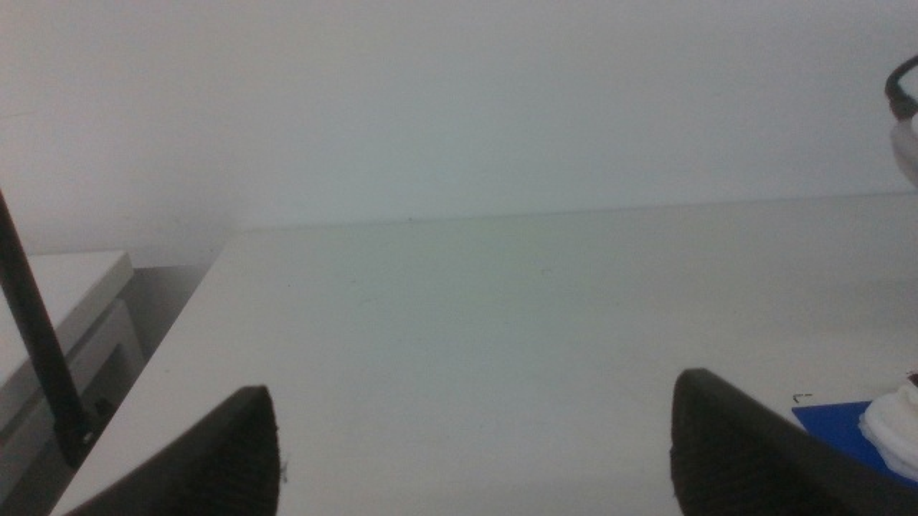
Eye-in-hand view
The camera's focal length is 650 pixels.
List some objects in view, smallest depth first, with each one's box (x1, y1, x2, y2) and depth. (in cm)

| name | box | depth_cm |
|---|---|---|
| black metal pole | [0, 191, 96, 467] | 43.3 |
| white cabinet | [0, 252, 145, 503] | 54.6 |

